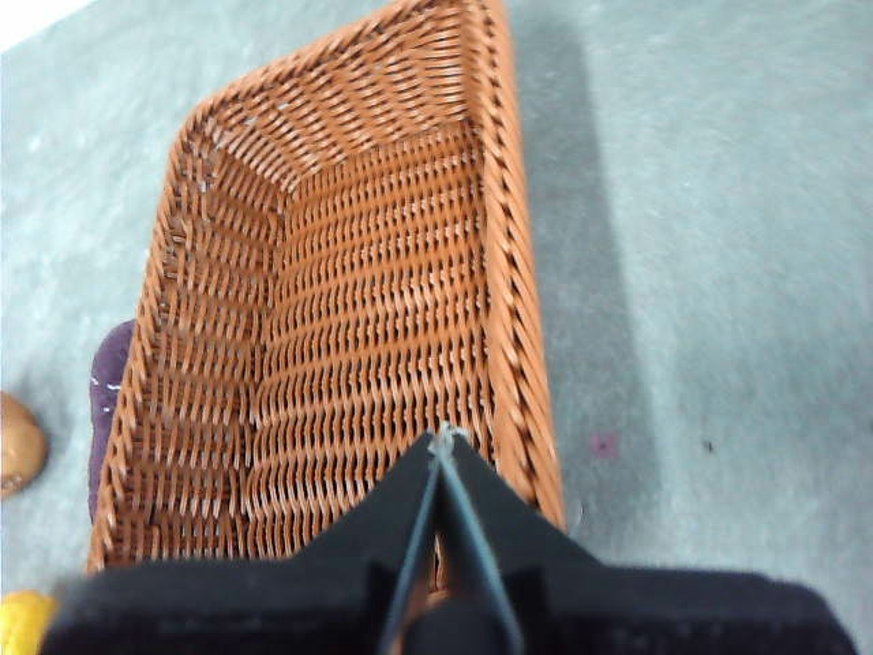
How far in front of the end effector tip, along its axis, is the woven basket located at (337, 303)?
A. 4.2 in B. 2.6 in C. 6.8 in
C
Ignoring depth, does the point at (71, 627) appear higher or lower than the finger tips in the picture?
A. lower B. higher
A
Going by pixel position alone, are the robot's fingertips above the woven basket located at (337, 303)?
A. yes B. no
B
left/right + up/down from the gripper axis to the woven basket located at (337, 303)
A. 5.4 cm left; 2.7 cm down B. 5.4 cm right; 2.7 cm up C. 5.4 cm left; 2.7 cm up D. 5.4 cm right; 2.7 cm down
A
